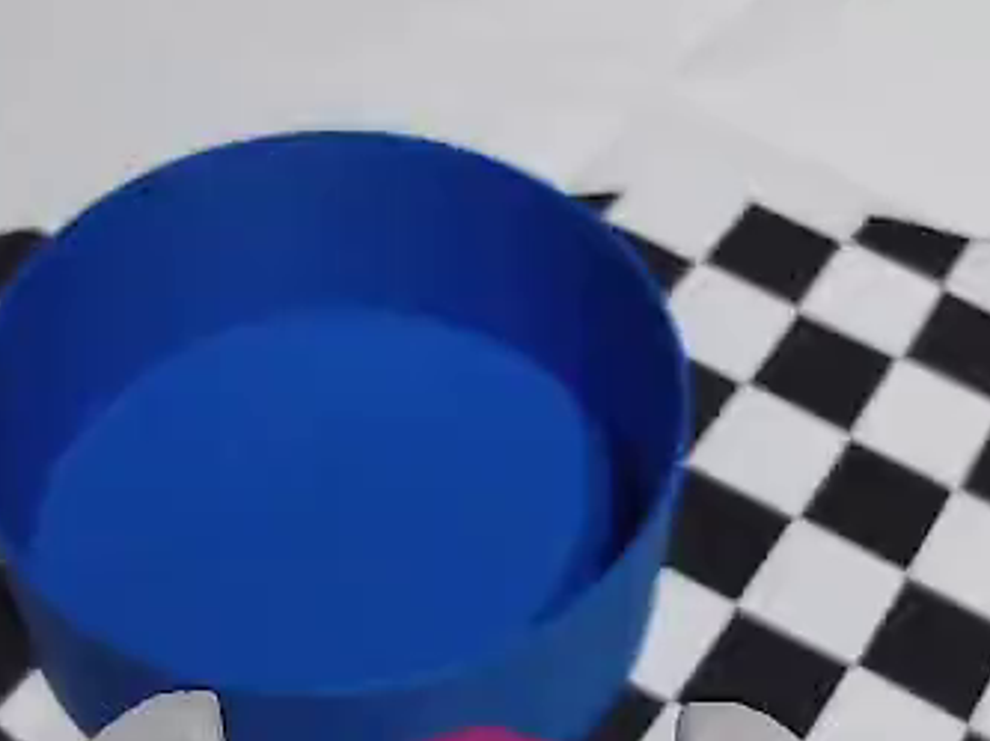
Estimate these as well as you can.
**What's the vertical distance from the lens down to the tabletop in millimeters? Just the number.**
207

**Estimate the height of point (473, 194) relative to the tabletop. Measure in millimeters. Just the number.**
33

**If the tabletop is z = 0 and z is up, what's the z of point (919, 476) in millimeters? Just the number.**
0

